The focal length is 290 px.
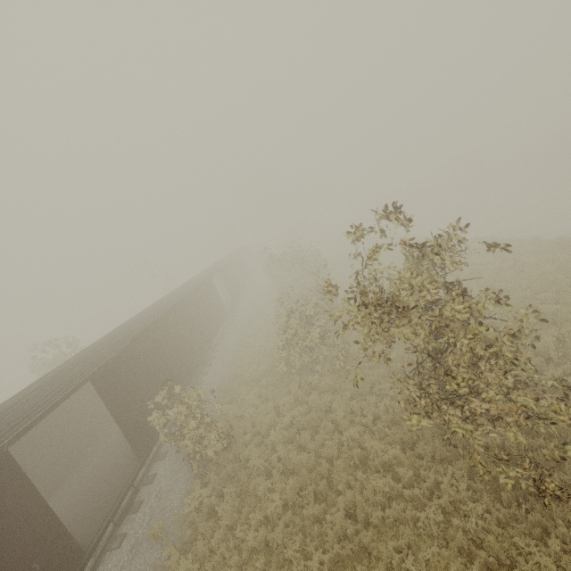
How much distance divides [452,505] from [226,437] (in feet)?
25.1

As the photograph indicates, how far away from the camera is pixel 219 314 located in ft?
72.8

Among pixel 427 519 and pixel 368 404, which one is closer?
pixel 427 519

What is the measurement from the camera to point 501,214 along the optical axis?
2978 cm

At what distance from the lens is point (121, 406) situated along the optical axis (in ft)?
32.2

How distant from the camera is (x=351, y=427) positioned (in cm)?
958

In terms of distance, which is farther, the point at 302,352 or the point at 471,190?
the point at 471,190

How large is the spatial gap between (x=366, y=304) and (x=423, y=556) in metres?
5.59

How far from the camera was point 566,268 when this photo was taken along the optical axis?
1360 cm

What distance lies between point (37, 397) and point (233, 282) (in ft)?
72.6

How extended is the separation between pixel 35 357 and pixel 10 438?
58.6 ft

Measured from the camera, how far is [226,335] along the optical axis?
23250 millimetres

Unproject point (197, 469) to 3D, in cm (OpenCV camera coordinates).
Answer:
(-297, 624, 966)

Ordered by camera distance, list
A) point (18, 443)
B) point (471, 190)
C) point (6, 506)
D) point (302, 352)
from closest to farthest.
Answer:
point (6, 506), point (18, 443), point (302, 352), point (471, 190)

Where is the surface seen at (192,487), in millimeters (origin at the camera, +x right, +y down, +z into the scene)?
(-3202, 6940, 9805)

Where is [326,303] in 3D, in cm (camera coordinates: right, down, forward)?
(241, 106, 1658)

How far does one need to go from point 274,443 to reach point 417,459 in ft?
15.9

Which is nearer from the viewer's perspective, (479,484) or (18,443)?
(479,484)

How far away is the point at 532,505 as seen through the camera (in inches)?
242

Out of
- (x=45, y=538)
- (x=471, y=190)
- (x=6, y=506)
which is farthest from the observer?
(x=471, y=190)
